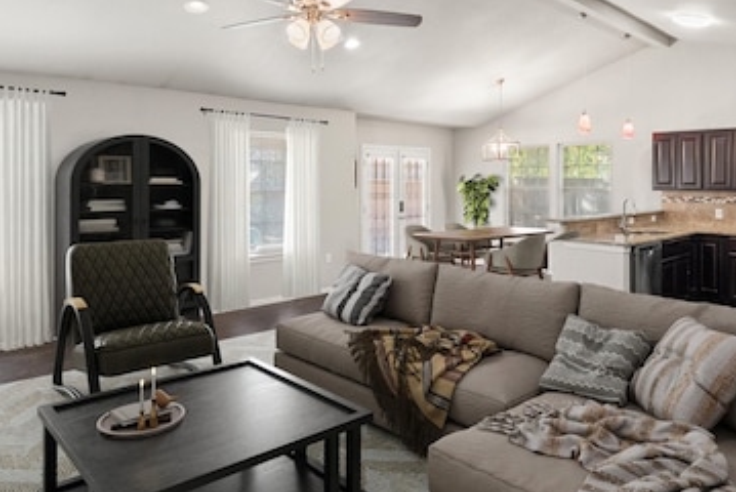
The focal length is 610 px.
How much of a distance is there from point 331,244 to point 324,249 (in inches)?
4.7

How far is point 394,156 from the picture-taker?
29.3 feet

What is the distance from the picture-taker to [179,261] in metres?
5.99

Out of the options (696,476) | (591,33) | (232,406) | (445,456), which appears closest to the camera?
(696,476)

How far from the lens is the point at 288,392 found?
297 centimetres

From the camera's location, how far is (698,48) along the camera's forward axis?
7048mm

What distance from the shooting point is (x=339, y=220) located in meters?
7.90

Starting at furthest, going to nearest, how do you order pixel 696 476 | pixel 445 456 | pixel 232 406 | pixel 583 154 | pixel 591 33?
1. pixel 583 154
2. pixel 591 33
3. pixel 232 406
4. pixel 445 456
5. pixel 696 476

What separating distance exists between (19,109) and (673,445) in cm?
537

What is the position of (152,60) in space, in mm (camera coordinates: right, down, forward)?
(-1921, -1675, 5373)

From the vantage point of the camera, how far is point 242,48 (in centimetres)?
546

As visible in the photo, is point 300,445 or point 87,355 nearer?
point 300,445

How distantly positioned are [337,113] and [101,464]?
5938mm

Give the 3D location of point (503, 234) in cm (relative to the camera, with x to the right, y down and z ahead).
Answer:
(156, -15, 692)

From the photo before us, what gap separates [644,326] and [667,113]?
18.5 feet

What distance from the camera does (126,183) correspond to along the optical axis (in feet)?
18.6

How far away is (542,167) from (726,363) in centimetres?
700

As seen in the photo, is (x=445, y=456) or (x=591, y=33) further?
(x=591, y=33)

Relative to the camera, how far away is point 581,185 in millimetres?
8473

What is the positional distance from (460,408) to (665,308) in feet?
3.45

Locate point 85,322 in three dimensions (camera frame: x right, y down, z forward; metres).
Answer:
(-1.66, 0.44, 3.71)

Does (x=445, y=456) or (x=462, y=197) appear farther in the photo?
(x=462, y=197)

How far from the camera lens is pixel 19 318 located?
17.5 feet
